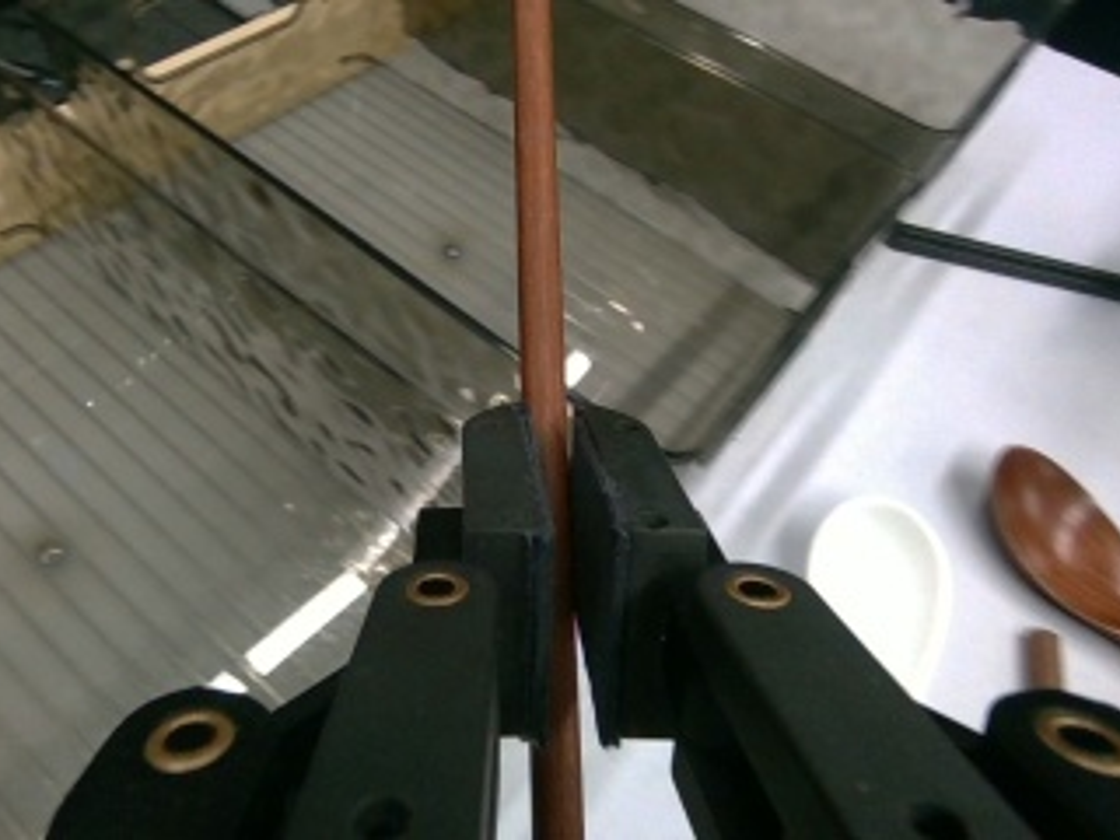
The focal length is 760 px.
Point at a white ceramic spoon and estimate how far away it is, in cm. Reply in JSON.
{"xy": [876, 554], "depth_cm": 22.9}
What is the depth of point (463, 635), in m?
0.06
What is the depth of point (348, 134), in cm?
33.9
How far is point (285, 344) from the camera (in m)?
0.21
